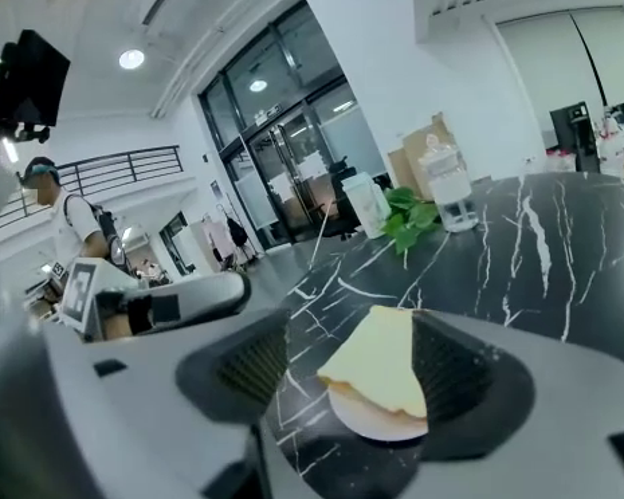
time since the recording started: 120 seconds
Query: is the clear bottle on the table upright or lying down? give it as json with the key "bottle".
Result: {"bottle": "upright"}
Query: Estimate depth: the spot at (220, 167). Use cm. Digits only.
Result: 448.0
Query: is the bread near (377, 361) nearer to camera compared to the spot at (458, 224)
Result: yes
Query: Guess how far the spot at (218, 220) is from the lens. Use cm. Digits only.
Result: 464.4
Query: Next, the distance between the spot at (220, 167) and the bread near (377, 361). Use cm. Digits only.
Result: 524.8
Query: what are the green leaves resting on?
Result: the black marbled table
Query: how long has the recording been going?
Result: it's been going for 120 seconds.
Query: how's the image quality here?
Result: it's a bit soft and blurry, with a tilted, wide-angle look.
